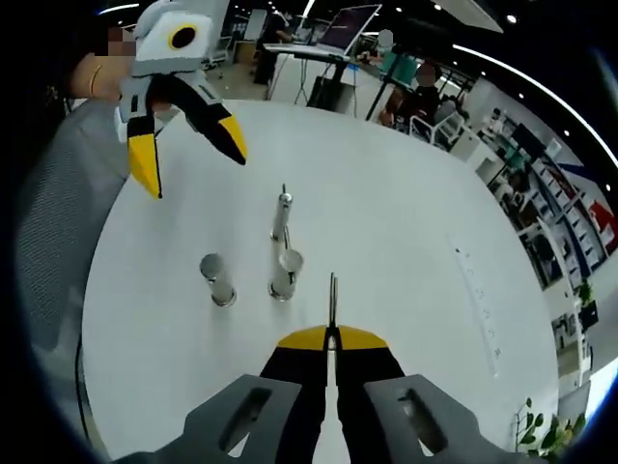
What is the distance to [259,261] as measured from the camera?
21.3 centimetres

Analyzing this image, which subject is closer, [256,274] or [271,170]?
[256,274]

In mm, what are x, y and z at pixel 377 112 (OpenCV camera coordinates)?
(585, -1312, 1835)

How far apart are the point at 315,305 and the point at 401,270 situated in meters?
0.133

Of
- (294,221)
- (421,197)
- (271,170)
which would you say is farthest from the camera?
(421,197)

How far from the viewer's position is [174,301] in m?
0.157

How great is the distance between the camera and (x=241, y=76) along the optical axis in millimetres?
2895

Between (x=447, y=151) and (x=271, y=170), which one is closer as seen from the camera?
(x=271, y=170)

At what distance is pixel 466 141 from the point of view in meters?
2.468

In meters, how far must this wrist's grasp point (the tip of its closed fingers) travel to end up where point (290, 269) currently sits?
0.051

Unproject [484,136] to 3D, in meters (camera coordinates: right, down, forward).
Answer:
(3.511, -2.154, 2.987)

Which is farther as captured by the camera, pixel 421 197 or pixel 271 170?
pixel 421 197

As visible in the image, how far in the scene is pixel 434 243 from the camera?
0.323 m

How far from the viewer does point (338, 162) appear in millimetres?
369

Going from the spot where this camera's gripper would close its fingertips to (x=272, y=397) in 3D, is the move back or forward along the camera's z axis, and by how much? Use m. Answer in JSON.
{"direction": "back", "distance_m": 0.080}

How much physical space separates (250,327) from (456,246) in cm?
37.8

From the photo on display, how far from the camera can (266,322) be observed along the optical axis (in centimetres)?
17.9

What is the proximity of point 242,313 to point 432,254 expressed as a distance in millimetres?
291

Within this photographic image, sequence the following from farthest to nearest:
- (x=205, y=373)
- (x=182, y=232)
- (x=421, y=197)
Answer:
(x=421, y=197) > (x=182, y=232) > (x=205, y=373)

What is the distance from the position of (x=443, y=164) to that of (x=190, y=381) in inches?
32.24

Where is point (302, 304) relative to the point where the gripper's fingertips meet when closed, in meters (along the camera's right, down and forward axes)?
(-0.024, 0.008, 0.075)

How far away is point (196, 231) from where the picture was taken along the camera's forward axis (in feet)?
0.680

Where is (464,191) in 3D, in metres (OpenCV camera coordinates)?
(0.461, -0.143, 0.533)

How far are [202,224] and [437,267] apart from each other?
345mm

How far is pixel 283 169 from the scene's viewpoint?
31.2 centimetres

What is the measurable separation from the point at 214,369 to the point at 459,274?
0.380 m

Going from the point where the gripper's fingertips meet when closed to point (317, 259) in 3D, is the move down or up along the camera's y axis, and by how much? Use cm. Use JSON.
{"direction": "up", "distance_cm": 3.5}
